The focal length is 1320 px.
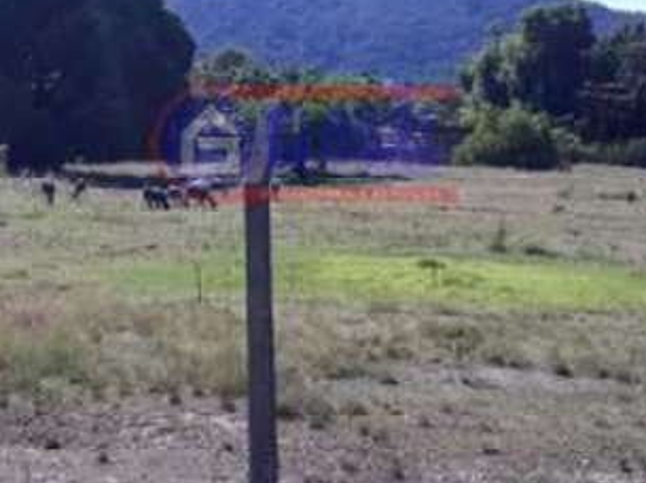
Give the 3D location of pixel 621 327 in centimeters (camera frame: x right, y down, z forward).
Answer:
(348, 99, 1555)

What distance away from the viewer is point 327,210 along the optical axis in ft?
116

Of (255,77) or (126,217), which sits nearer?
(126,217)

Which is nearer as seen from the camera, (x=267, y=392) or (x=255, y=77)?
(x=267, y=392)

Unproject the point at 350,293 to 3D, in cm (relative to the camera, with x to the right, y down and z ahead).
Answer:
(38, 71, 1838)

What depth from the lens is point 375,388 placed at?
11.2 metres

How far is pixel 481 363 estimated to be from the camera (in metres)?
12.8

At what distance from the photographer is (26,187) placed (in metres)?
40.5

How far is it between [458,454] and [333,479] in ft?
3.93

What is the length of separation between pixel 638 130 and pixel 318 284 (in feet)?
189

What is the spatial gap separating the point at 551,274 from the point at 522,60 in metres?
55.8

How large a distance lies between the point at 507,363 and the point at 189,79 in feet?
146

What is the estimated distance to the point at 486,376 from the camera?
39.9 feet

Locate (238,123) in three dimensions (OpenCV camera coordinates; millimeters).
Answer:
(-2688, -3729, 41740)

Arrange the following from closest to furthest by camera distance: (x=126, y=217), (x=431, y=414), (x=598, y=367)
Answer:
(x=431, y=414)
(x=598, y=367)
(x=126, y=217)

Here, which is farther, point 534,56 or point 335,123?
point 534,56

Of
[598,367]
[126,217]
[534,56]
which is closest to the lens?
[598,367]

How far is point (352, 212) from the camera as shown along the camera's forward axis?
3474 cm

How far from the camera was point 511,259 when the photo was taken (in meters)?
23.9

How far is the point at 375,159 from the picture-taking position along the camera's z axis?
58.0m

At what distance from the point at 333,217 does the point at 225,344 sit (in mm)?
21137

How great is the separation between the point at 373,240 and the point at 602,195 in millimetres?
17497

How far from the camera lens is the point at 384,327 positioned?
48.2 feet
